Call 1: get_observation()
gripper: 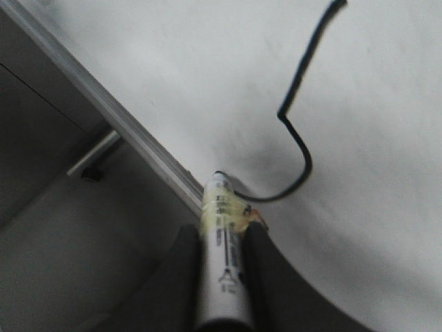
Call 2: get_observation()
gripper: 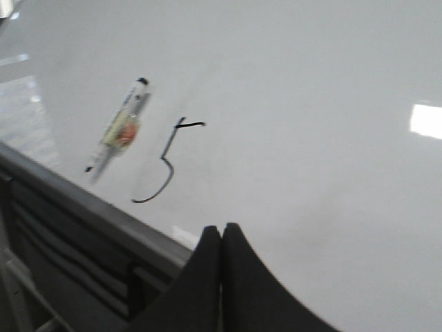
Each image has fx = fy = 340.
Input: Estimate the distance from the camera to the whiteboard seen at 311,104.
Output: 324 mm.
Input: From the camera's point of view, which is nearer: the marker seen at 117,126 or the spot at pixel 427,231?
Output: The spot at pixel 427,231.
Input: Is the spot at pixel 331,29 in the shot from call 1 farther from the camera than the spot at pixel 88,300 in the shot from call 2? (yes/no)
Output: No.
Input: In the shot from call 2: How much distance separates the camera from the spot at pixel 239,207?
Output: 325 mm.
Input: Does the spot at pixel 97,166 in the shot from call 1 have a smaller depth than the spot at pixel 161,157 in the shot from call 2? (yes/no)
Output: No.
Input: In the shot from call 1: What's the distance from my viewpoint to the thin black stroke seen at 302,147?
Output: 165 mm.
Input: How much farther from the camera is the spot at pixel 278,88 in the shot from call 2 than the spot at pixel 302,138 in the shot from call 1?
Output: 186 mm.
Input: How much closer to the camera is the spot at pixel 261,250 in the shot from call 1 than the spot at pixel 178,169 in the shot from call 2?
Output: 285 mm.
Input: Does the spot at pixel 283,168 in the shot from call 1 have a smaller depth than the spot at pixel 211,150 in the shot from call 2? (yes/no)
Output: Yes.
